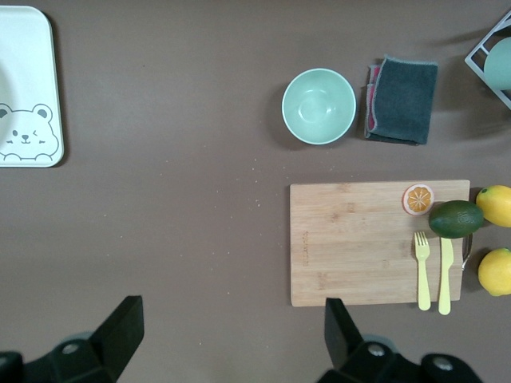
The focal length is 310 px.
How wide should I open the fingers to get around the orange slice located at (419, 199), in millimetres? Around 59 mm.
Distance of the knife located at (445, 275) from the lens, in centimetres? Around 58.2 cm.
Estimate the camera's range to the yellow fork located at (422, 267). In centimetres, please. Around 57.9 cm.
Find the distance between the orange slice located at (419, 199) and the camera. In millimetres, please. Around 558 mm.
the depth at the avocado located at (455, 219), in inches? Around 20.1 in.
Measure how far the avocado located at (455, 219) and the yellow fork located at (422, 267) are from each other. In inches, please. Around 4.7 in.
